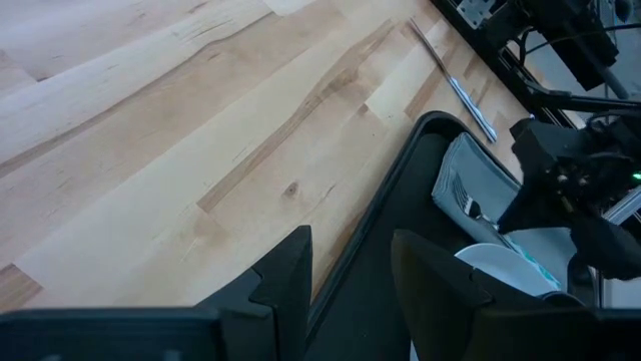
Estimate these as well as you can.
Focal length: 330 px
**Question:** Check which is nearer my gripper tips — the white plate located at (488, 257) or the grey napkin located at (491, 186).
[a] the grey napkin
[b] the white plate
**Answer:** b

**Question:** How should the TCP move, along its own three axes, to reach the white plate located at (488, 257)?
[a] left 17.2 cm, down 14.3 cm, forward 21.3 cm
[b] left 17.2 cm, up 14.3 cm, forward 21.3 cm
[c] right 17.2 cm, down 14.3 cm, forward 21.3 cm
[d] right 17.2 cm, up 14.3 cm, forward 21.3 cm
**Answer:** c

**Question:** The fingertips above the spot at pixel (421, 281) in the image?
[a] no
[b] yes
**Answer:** b

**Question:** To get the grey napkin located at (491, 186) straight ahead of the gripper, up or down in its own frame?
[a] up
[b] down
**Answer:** b

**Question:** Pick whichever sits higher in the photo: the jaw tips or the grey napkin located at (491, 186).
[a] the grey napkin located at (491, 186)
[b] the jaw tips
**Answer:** a

